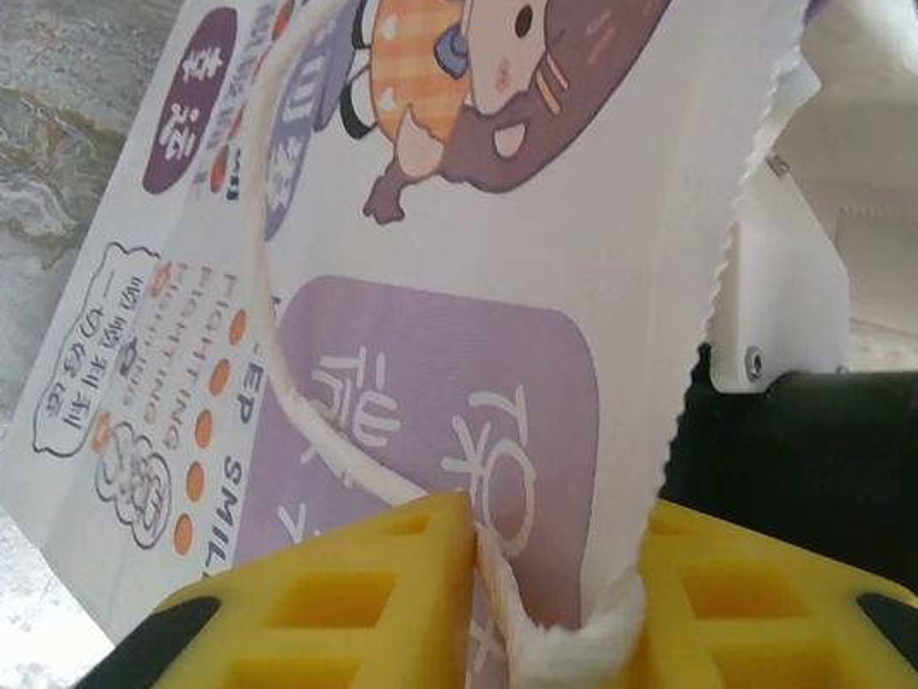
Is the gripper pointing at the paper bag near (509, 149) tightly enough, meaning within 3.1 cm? no
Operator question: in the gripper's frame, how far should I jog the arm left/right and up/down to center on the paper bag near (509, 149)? left: 0.4 cm, up: 4.5 cm
